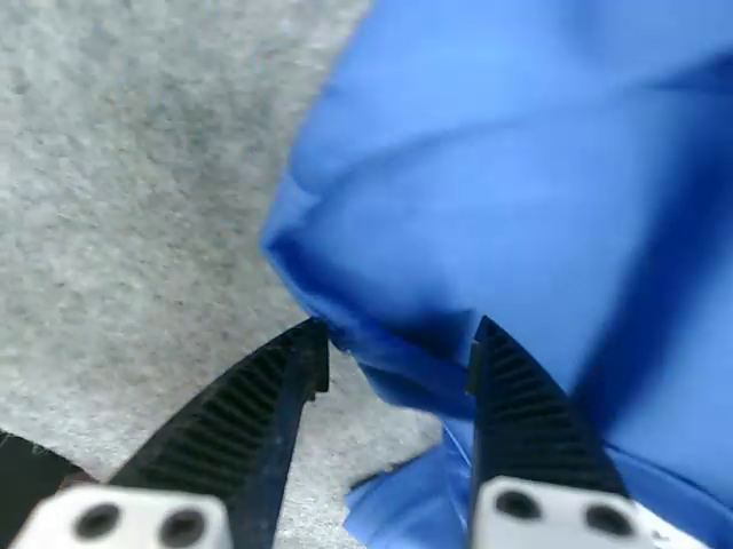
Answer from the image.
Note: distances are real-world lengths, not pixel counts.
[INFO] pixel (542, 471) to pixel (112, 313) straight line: 125 mm
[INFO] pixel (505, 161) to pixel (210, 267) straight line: 79 mm
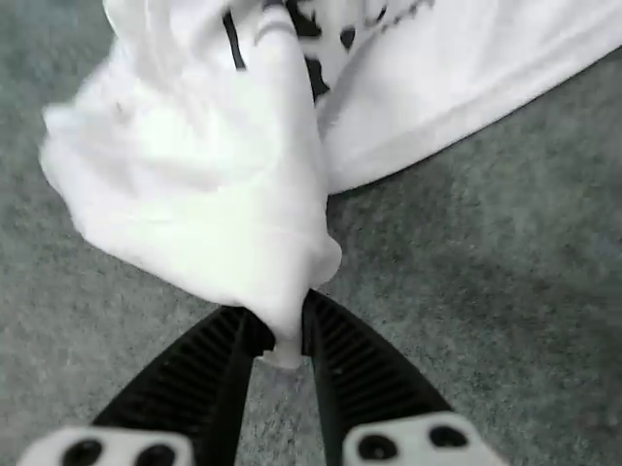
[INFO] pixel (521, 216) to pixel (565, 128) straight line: 41 mm
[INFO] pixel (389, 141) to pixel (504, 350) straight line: 104 mm
